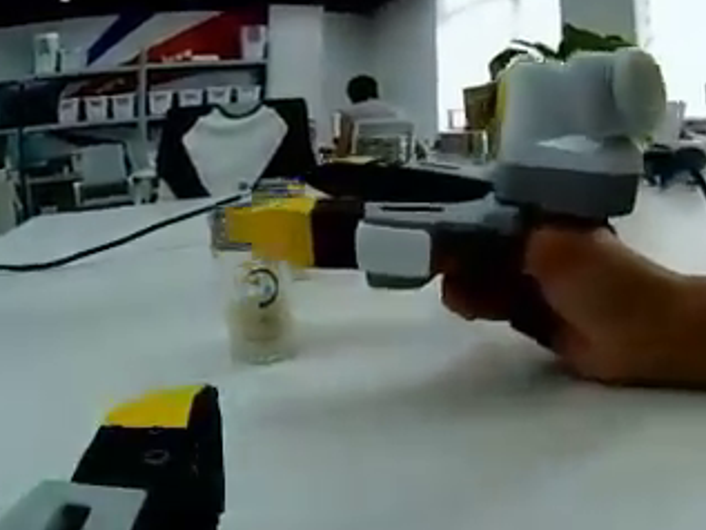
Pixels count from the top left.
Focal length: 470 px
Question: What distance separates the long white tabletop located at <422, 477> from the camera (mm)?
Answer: The range from the camera to the long white tabletop located at <422, 477> is 159 mm.

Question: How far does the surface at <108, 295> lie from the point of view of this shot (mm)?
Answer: The camera depth at the surface at <108, 295> is 399 mm.

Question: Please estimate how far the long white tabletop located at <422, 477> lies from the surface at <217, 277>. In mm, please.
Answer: The long white tabletop located at <422, 477> and the surface at <217, 277> are 332 mm apart.

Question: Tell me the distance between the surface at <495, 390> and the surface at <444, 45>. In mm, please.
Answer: The vector from the surface at <495, 390> to the surface at <444, 45> has a length of 4424 mm.

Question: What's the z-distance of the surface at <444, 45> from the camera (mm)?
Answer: Looking through the camera, the surface at <444, 45> is about 4020 mm away.

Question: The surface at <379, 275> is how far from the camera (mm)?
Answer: The camera is separated from the surface at <379, 275> by 196 mm.

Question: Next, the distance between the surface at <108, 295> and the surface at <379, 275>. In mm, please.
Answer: The real-world distance between the surface at <108, 295> and the surface at <379, 275> is approximately 319 mm.

